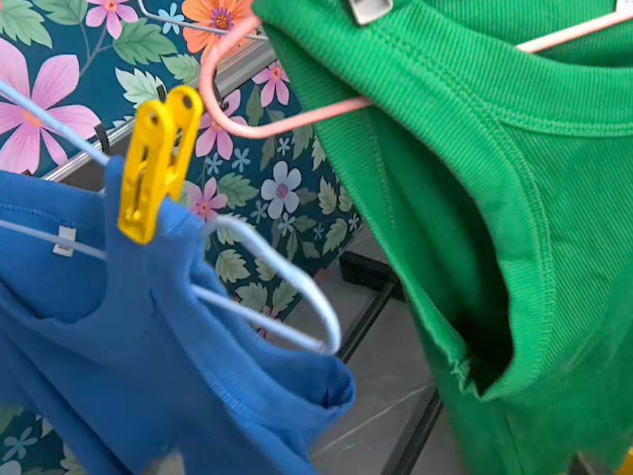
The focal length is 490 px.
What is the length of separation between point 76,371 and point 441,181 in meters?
0.234

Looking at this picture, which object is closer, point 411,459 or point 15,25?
point 15,25

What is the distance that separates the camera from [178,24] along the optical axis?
62.2 cm

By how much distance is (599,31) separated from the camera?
16.9 centimetres

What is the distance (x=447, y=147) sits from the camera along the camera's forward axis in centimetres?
17.2

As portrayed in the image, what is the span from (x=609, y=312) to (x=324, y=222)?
2.290 feet

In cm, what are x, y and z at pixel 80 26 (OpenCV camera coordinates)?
(-24.2, -20.9, 54.4)

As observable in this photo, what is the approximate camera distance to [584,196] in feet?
0.631

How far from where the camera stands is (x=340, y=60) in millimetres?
166

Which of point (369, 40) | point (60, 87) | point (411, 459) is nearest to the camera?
point (369, 40)

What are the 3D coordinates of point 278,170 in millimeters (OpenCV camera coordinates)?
(-56, -103, 805)

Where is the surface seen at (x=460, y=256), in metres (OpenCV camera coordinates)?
(0.066, 0.008, 0.220)

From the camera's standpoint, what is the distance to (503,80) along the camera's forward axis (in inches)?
6.66

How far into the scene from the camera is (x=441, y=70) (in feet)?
0.549

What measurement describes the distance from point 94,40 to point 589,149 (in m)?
0.537

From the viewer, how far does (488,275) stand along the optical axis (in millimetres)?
222

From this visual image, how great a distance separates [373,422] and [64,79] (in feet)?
1.778

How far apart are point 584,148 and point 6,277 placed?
28.7 cm

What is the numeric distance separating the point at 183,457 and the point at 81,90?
1.302 ft

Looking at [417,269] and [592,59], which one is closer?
[592,59]

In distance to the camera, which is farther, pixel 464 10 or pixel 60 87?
pixel 60 87

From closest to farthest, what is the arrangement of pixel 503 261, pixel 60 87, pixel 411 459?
pixel 503 261, pixel 60 87, pixel 411 459

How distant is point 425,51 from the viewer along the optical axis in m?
0.166
